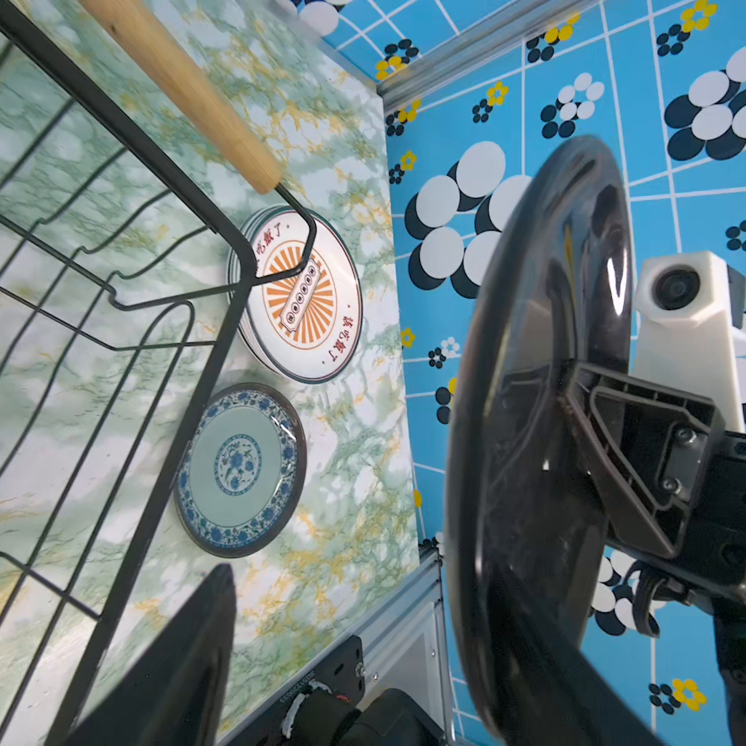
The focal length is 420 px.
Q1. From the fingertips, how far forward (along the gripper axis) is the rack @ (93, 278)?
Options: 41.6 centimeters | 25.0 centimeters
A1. 25.0 centimeters

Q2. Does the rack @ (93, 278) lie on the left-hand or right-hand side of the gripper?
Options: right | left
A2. left

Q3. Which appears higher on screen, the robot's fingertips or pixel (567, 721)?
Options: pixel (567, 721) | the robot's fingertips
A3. the robot's fingertips

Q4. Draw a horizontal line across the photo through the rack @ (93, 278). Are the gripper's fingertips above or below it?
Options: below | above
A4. below

